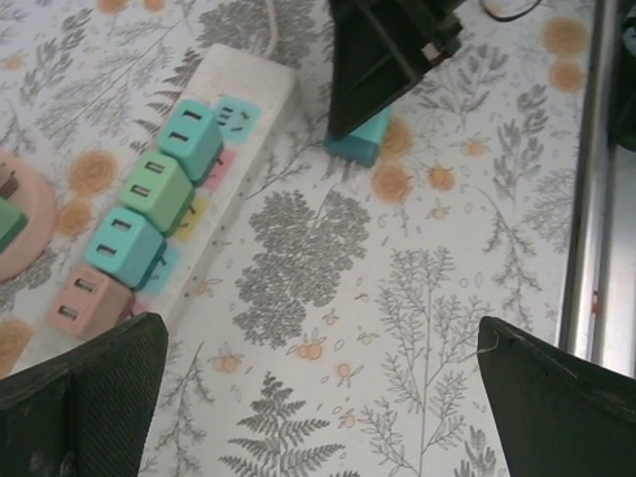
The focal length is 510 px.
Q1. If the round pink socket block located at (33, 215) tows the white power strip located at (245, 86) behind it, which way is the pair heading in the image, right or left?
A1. Left.

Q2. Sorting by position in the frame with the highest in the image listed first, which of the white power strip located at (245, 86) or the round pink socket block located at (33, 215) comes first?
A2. The white power strip.

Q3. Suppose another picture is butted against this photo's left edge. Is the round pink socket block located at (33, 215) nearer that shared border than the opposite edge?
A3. Yes.

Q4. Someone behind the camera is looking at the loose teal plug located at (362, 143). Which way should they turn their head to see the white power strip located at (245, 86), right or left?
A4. Left.

